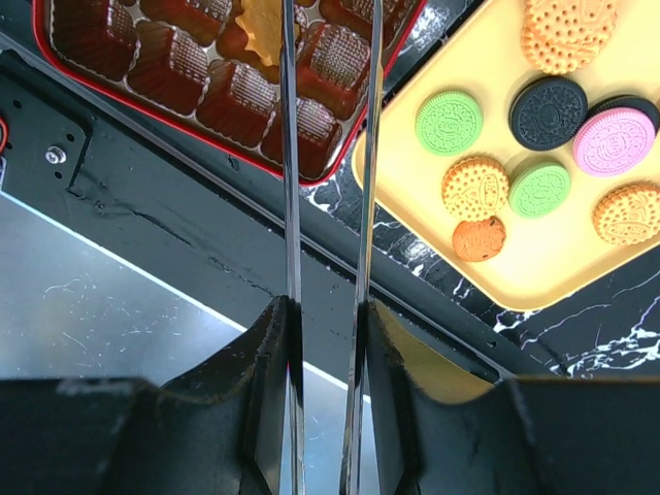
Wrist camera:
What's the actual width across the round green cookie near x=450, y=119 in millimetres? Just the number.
42

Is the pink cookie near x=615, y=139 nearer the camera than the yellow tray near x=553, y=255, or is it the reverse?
pink cookie

